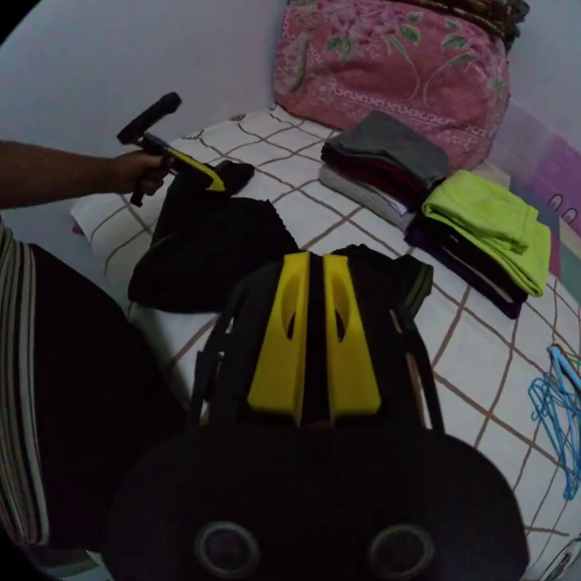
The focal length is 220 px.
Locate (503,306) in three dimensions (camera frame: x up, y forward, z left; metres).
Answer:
(-0.043, 0.390, -0.523)

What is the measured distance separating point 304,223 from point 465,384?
1.731 ft

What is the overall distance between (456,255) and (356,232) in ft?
0.87

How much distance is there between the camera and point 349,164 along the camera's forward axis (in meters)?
0.54

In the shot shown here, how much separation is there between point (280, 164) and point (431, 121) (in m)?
0.57

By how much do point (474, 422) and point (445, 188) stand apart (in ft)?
1.78

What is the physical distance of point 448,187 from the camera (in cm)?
44.5

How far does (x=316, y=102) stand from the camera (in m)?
0.84

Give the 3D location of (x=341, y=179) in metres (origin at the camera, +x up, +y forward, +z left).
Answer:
(0.324, 0.595, -0.144)

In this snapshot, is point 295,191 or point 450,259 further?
point 295,191

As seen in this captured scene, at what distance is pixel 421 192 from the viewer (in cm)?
47.3

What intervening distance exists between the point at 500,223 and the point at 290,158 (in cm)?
72.6

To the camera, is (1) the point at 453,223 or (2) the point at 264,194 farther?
(2) the point at 264,194

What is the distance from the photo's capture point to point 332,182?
62.5cm

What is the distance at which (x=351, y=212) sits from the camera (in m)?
0.59

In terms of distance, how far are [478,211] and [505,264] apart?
143 millimetres

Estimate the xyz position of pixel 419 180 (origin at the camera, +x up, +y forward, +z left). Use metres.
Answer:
(0.275, 0.454, -0.314)

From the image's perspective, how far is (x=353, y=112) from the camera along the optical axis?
74.5 cm

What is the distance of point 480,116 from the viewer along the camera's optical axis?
42.7cm

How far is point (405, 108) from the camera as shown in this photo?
0.57m
